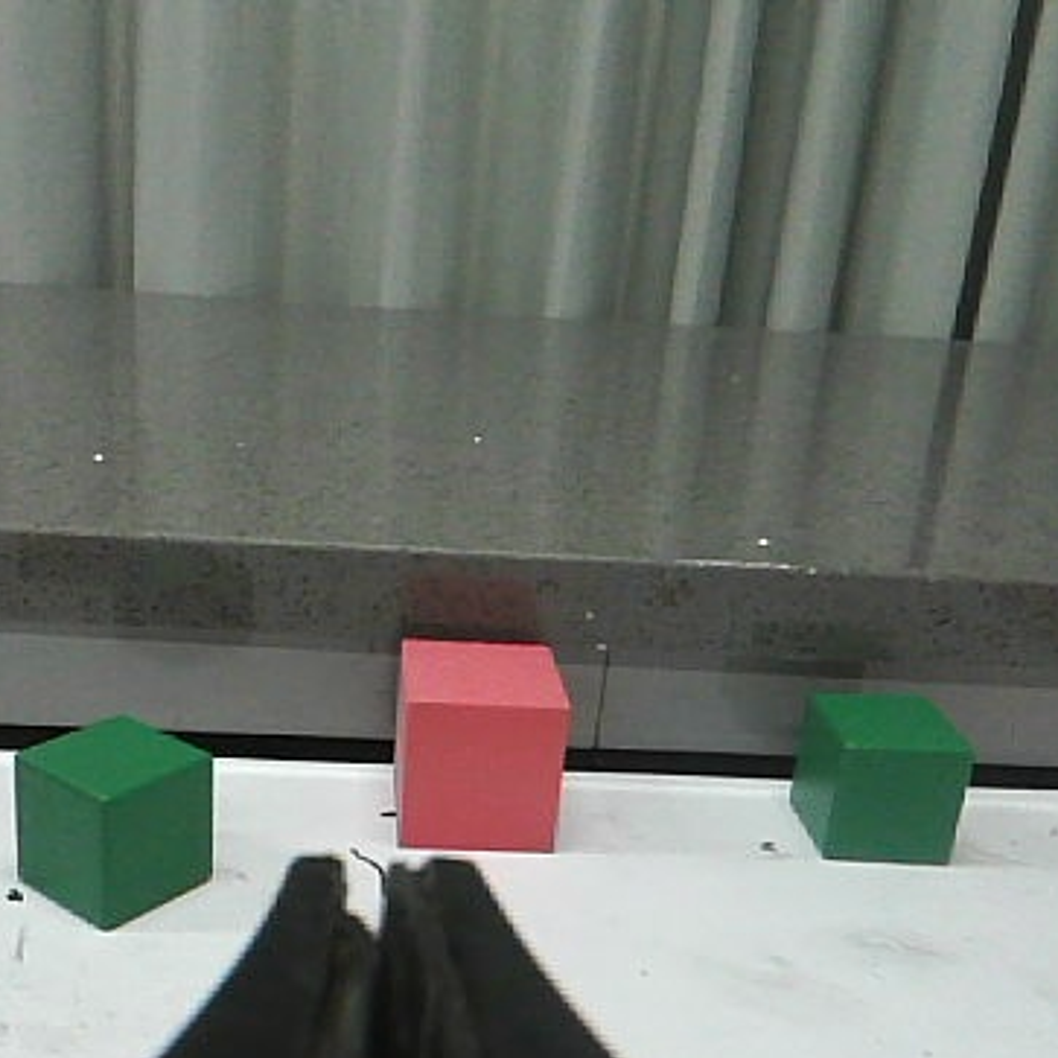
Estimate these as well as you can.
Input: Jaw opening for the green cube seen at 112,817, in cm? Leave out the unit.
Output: 6.5
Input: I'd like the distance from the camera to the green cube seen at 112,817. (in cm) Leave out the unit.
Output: 45.7
